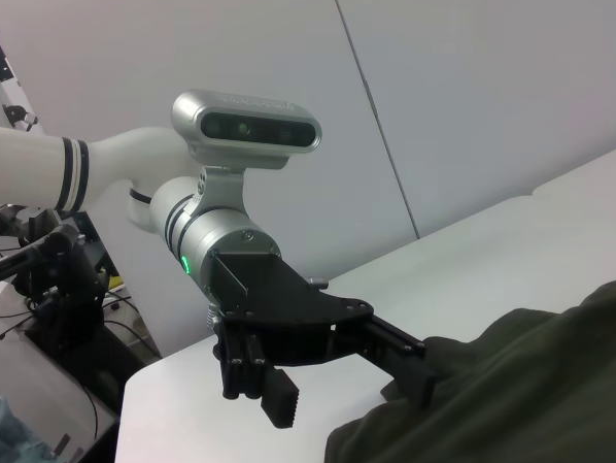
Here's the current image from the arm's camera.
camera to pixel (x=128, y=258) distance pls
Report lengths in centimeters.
Somewhere near 84.4 centimeters.

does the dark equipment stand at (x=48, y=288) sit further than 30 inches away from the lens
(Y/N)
Y

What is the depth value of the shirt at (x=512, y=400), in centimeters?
I'd estimate 46.1 centimeters.

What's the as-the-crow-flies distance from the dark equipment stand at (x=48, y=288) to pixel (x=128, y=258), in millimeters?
About 986 millimeters.

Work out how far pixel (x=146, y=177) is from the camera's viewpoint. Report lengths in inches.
21.3 inches from the camera.

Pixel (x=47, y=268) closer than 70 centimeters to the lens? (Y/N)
N

